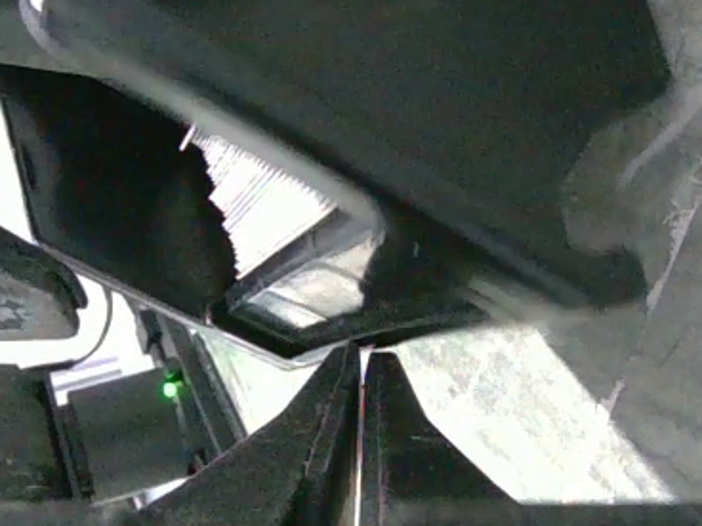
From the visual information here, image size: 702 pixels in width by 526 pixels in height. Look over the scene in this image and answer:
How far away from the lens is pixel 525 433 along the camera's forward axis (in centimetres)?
16.6

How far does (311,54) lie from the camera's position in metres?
0.09

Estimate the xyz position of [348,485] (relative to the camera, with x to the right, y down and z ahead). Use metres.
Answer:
(0.000, 0.025, 0.092)

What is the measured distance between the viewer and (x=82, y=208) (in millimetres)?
179

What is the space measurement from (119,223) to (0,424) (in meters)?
0.26

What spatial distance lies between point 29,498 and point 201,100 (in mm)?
356

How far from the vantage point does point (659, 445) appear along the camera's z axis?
12.9cm

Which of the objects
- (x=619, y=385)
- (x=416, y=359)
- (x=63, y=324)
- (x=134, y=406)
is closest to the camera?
(x=619, y=385)

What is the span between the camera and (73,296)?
0.17m

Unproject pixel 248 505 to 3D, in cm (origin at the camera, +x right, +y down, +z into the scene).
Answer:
(-1.0, 2.3, 7.9)

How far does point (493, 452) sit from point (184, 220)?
0.09m

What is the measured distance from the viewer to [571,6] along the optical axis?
0.343 feet

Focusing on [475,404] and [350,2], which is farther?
[475,404]

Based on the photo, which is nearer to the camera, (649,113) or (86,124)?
(649,113)

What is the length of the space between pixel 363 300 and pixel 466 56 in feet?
0.16

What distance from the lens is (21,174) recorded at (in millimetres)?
178

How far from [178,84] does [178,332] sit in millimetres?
406

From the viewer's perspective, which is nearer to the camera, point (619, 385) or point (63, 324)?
point (619, 385)

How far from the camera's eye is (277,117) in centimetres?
8.1

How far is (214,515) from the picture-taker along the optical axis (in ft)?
0.25

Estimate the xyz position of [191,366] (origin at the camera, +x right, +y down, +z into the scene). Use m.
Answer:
(-0.085, 0.056, 0.449)

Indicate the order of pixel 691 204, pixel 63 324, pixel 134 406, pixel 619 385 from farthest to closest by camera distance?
1. pixel 134 406
2. pixel 63 324
3. pixel 619 385
4. pixel 691 204

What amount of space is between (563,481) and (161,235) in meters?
0.10
